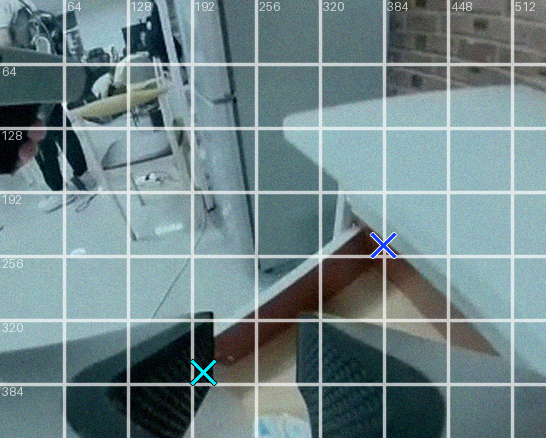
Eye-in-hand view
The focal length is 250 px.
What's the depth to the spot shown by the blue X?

roughly 0.282m

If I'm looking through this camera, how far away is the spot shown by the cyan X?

roughly 0.093m

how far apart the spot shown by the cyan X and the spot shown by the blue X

roughly 0.247m

